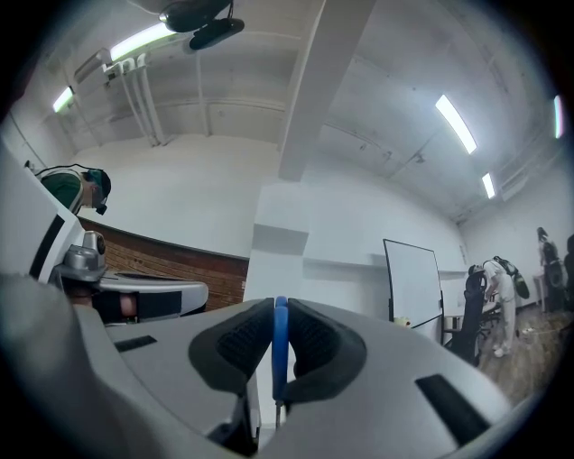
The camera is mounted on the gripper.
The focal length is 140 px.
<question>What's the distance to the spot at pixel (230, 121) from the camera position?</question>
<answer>I'd say 143.5 cm.</answer>
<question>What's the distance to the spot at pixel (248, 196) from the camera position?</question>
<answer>I'd say 124.5 cm.</answer>
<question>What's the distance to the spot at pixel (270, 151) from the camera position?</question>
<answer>I'd say 163.4 cm.</answer>
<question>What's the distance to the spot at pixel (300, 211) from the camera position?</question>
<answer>I'd say 104.3 cm.</answer>
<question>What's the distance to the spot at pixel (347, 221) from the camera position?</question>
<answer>I'd say 135.3 cm.</answer>
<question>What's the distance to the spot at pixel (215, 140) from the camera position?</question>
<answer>I'd say 153.8 cm.</answer>
